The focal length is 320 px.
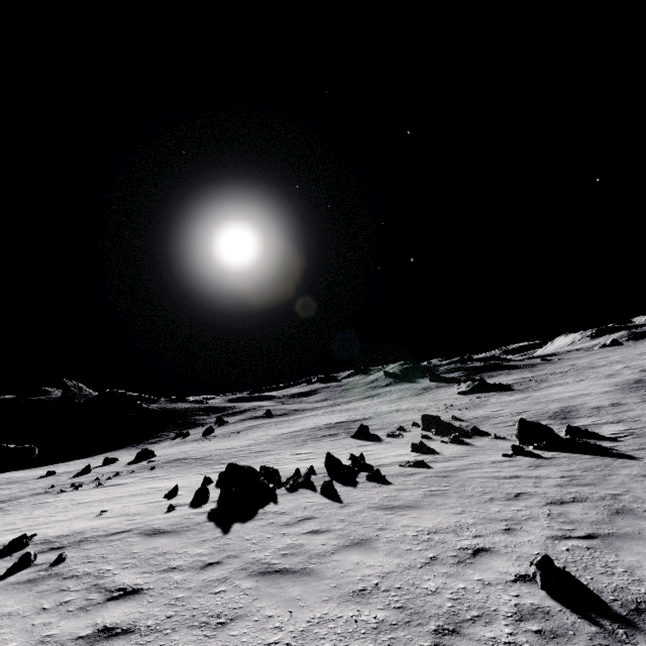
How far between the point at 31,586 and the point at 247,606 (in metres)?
4.02

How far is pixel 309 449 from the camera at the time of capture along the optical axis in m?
24.5

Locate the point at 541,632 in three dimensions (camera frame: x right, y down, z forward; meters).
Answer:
(2.49, 3.53, 3.69)

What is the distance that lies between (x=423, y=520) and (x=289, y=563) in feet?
11.2

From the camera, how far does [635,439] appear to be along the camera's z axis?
14.6m

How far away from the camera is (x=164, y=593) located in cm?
499

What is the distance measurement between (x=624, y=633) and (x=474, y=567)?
1.86 meters

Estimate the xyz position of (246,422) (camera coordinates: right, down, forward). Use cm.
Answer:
(-1525, 1989, 6462)

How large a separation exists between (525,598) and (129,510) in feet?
38.8

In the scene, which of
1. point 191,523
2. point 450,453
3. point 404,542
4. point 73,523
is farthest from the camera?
point 450,453

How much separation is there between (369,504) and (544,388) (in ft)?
147

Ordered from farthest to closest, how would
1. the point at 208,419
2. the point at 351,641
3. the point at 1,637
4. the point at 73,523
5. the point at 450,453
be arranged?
the point at 208,419, the point at 450,453, the point at 73,523, the point at 1,637, the point at 351,641

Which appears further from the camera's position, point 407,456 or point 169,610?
point 407,456

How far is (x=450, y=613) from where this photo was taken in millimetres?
4074

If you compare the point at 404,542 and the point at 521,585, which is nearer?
the point at 521,585

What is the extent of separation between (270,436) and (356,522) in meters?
32.6

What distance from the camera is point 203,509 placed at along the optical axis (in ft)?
32.7

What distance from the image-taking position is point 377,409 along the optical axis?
167ft

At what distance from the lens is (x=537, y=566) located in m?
4.75

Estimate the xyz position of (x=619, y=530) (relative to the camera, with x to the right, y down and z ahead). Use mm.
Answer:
(5750, 4026, 6270)

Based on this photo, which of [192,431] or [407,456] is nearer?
[407,456]

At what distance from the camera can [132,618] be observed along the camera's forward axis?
4.38m

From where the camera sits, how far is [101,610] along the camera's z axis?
15.2ft
